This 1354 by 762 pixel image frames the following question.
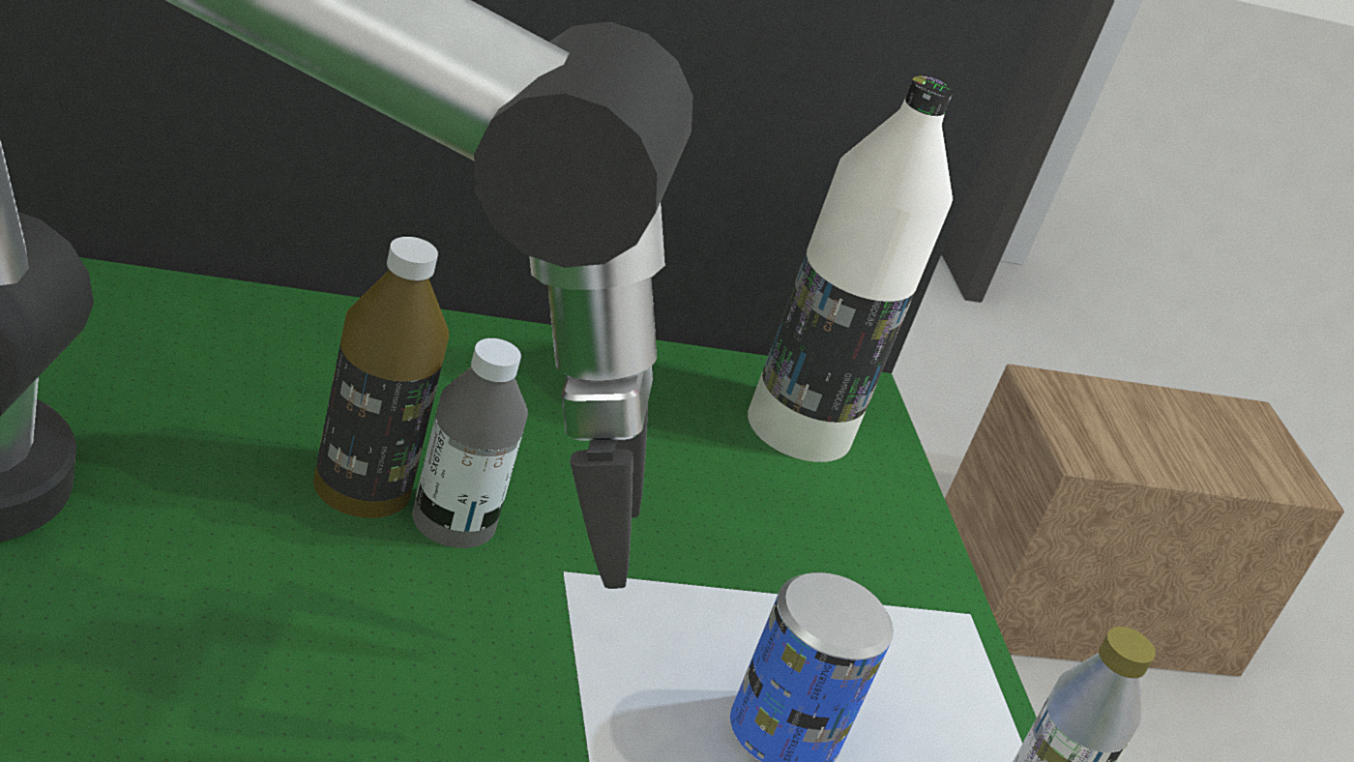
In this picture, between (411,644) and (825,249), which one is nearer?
(411,644)

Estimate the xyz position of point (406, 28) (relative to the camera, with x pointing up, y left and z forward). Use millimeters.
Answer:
(177, 136, 868)

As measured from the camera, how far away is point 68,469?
108.1 cm

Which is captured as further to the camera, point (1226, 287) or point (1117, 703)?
point (1226, 287)

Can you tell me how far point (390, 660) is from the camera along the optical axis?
1066mm

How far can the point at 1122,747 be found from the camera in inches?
40.88

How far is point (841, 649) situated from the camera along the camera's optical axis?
102.0cm

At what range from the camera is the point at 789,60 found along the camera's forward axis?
1.338 meters

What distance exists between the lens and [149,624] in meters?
1.037

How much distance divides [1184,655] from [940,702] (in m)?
1.717

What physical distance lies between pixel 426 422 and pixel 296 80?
12.17 inches

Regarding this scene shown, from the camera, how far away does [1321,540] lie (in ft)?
8.675

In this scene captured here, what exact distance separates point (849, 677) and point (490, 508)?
0.277 metres

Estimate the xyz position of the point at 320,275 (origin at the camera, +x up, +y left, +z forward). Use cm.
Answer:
(8.5, 28.7, 139.0)

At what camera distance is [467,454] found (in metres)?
1.123

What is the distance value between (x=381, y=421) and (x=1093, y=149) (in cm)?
364.5

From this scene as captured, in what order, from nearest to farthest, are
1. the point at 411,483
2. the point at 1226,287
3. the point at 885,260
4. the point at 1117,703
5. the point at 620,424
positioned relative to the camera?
1. the point at 620,424
2. the point at 1117,703
3. the point at 411,483
4. the point at 885,260
5. the point at 1226,287
